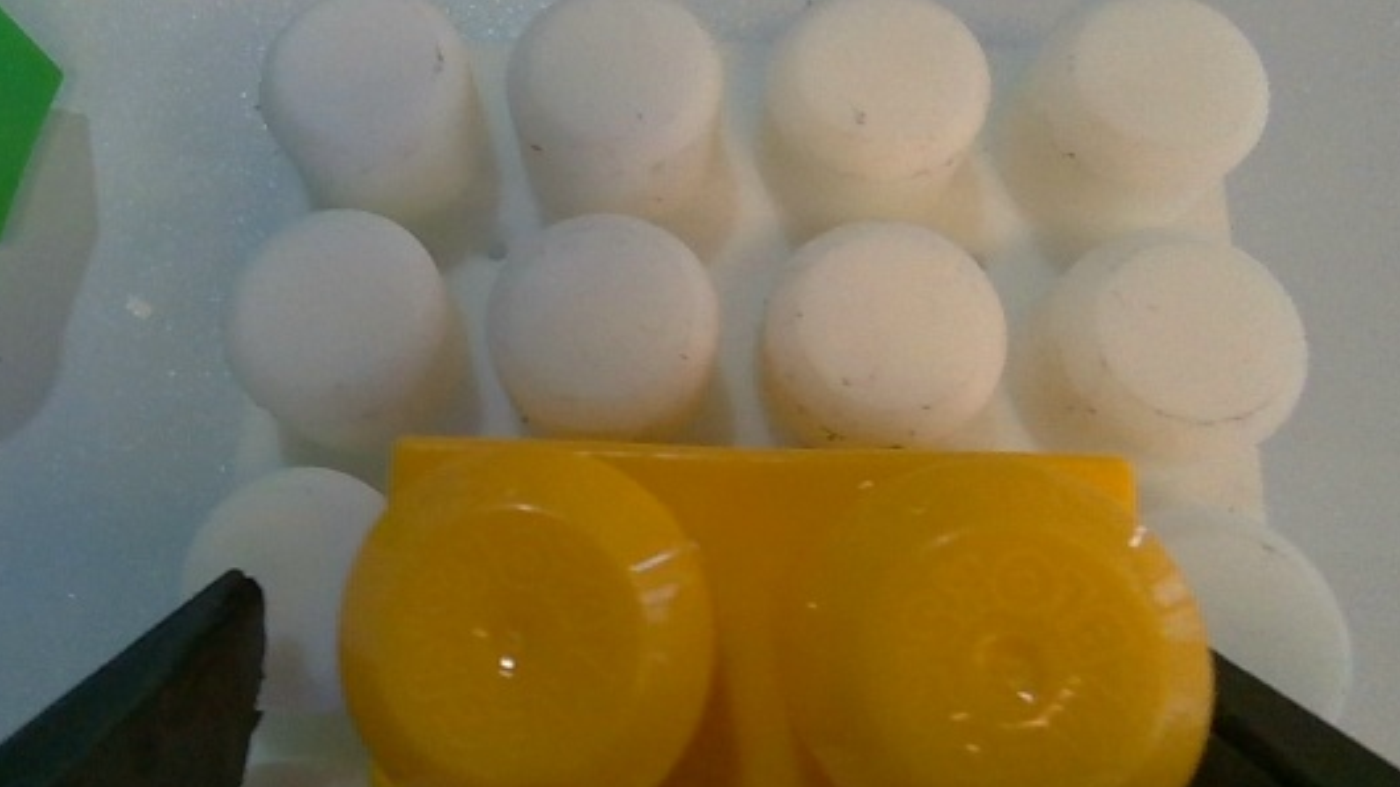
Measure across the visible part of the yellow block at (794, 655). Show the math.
Real size ~ 5.8 cm
Opposite edges: (341, 640), (1207, 670)
Size in pixels = sqrt((1207 - 341)**2 + (670 - 640)**2) = 867 px
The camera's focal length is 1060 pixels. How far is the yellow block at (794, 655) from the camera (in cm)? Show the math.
Depth = focal length * real size / size in pixels = 1060 * 5.8 / 867 = 7.1 cm
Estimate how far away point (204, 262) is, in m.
0.156
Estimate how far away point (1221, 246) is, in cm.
11.9
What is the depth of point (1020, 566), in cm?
6.9
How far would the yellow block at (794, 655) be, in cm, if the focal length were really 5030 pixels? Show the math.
Depth = focal length * real size / size in pixels = 5030 * 5.8 / 867 = 33.6 cm
